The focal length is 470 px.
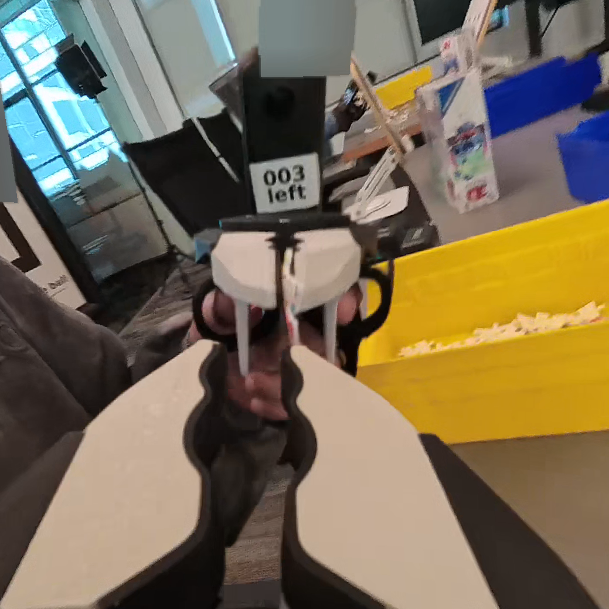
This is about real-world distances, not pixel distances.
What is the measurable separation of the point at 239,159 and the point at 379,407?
80.87 inches

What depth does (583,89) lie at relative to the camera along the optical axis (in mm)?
1424

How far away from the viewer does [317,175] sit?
0.955 feet

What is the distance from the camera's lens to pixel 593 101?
133.4cm

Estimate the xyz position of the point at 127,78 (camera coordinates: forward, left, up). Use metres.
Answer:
(4.716, 1.689, 2.053)

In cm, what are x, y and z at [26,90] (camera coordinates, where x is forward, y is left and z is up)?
(471.4, 269.9, 200.0)

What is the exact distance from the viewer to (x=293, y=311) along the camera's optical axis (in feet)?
0.519

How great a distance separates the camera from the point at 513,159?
3.959 ft

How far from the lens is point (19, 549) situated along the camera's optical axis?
0.198ft

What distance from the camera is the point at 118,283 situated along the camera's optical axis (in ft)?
15.440

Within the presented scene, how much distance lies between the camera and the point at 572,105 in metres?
1.445

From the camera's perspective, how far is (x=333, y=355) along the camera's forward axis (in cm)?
21.2

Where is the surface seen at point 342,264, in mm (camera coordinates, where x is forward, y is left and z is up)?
(186, -13, 13)

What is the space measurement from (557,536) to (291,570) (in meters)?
0.306
